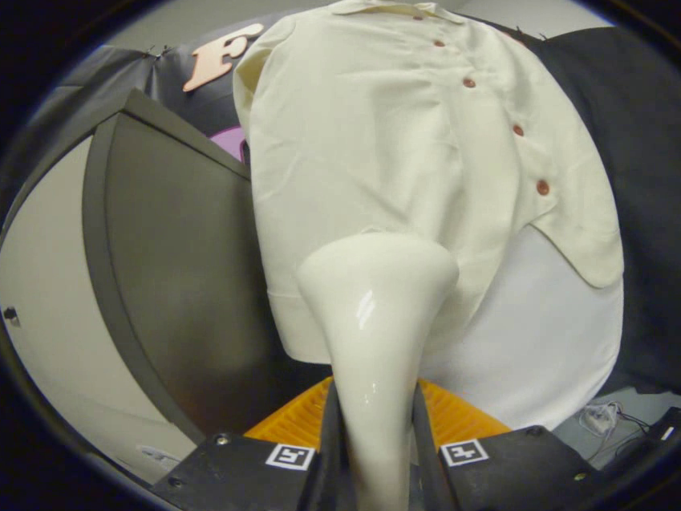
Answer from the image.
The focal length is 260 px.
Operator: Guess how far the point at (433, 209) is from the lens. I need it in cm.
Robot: 18.3cm.
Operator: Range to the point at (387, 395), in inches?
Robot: The point at (387, 395) sits about 4.1in away.
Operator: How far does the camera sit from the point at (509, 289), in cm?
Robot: 18.6cm.
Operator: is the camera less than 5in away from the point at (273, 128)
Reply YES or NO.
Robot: NO.
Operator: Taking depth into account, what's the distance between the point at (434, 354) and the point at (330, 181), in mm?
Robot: Best guess: 175mm.
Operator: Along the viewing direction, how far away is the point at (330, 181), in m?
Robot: Around 0.192m.
